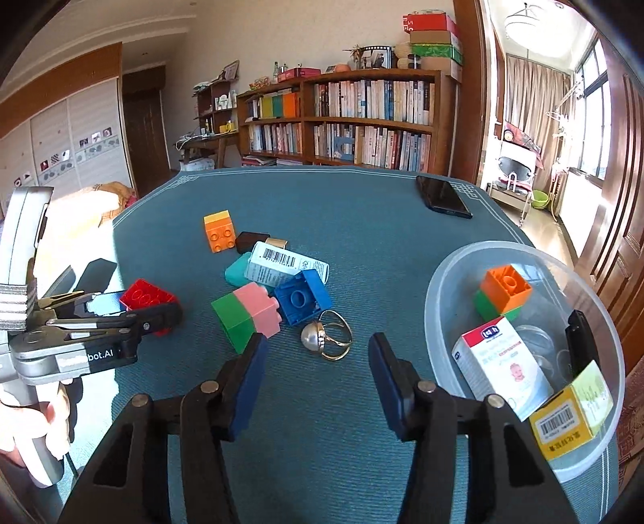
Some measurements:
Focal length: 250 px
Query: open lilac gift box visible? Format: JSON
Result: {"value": false}
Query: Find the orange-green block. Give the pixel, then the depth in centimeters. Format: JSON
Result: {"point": [503, 296], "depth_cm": 14.2}
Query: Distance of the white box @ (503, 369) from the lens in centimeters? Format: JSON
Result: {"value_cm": 11.4}
